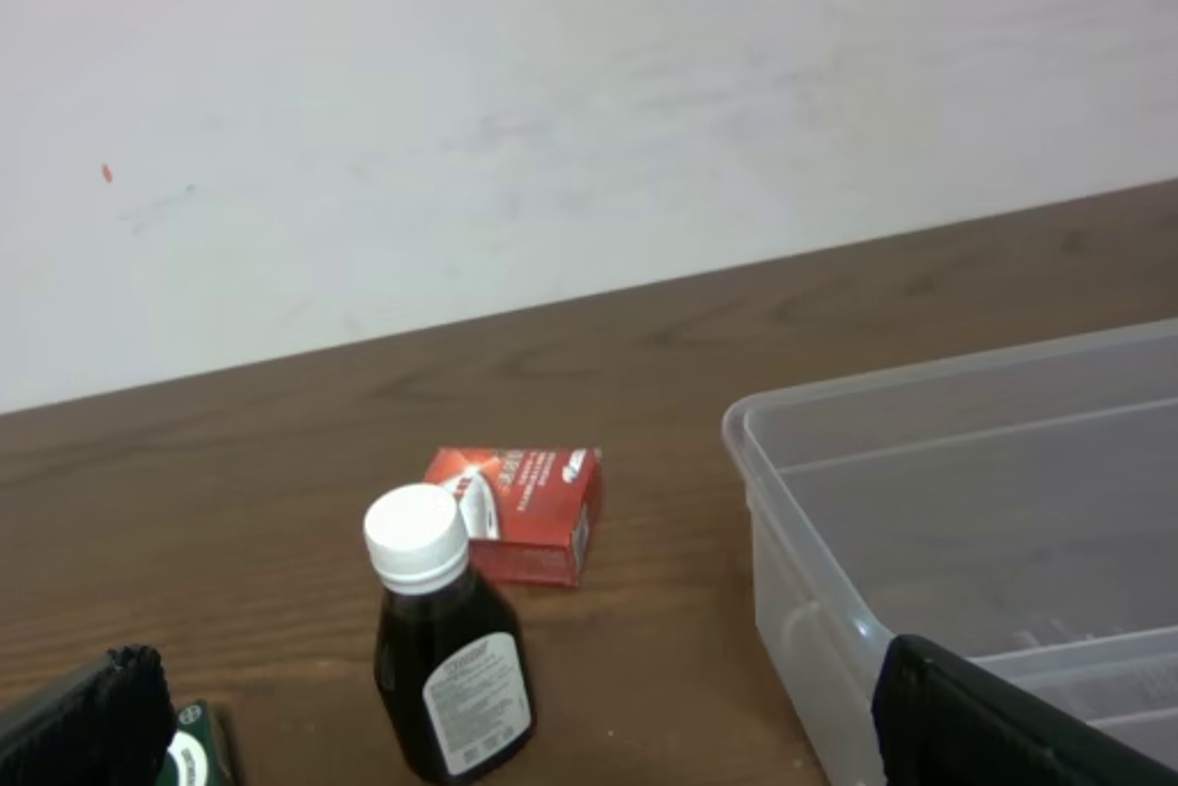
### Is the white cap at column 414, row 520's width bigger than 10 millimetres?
Yes

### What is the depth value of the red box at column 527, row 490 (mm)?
351 millimetres

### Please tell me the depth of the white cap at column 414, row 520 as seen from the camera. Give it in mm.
222 millimetres

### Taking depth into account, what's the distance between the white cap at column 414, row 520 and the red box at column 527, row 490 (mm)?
134 millimetres

